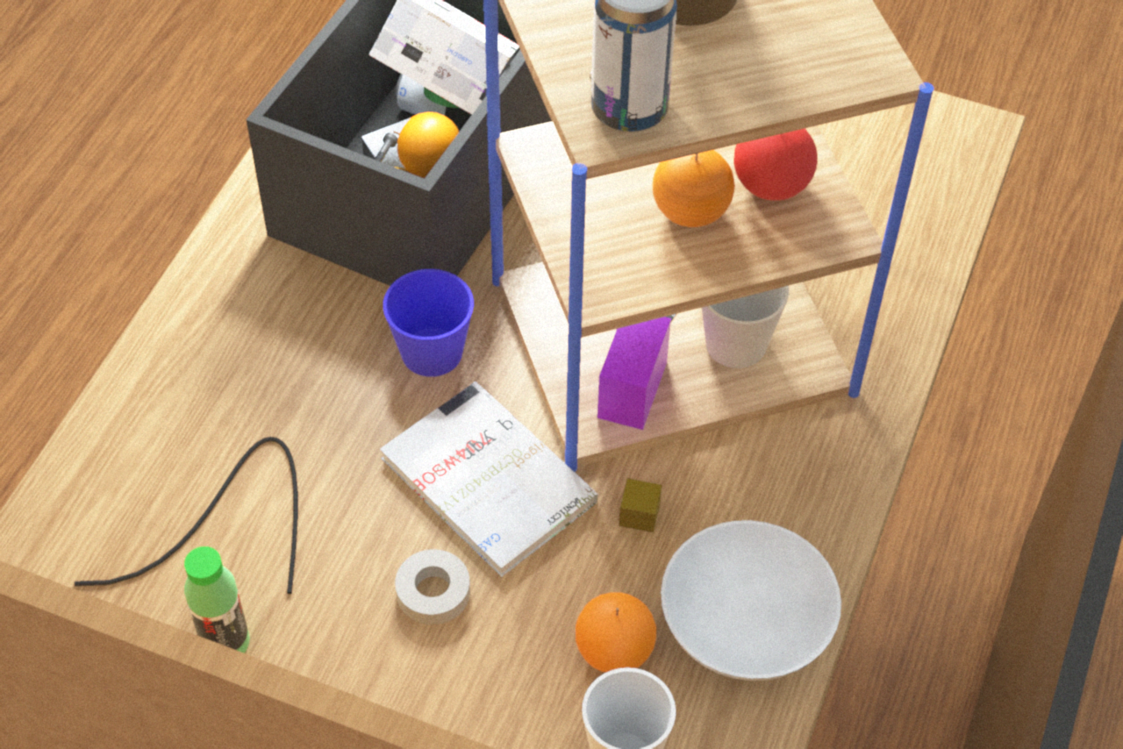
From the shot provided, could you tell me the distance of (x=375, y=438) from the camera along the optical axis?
174.1 cm

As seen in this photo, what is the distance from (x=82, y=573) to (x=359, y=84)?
0.599m

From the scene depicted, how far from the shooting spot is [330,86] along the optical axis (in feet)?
6.122

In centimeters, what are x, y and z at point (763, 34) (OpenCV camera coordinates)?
(16.3, -27.4, 147.9)

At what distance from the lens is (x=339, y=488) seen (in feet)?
5.600

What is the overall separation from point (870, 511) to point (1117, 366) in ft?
1.244

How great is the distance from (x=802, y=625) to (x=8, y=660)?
701 millimetres

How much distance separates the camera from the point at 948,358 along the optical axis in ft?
9.147

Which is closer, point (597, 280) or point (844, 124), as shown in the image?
point (597, 280)

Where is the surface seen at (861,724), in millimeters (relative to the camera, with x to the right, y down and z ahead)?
(398, 464, 2427)

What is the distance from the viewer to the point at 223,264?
1865 millimetres

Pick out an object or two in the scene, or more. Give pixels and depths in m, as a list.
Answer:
- bowl (750, 600): 1.637 m

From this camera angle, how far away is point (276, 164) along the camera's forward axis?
5.850 feet

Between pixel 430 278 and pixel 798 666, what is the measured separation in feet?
1.703

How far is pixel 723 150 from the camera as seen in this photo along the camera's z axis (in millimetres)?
1675

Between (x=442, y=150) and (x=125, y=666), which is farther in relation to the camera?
(x=442, y=150)

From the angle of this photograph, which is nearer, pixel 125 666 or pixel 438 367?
pixel 125 666

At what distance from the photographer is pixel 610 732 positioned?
5.092 feet
